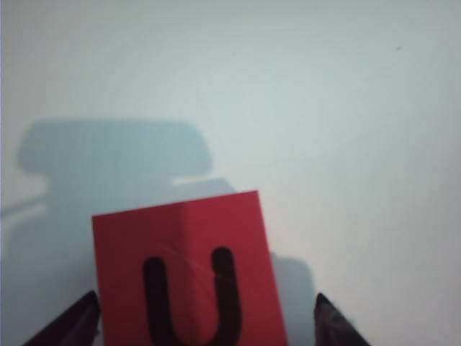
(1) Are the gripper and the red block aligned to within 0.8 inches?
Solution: Yes.
